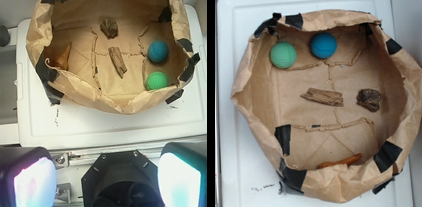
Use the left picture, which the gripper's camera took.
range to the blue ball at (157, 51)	27.3 centimeters
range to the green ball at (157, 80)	25.4 centimeters
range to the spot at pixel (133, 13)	30.6 centimeters
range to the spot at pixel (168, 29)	28.8 centimeters
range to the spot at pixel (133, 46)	30.8 centimeters
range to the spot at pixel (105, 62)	30.4 centimeters
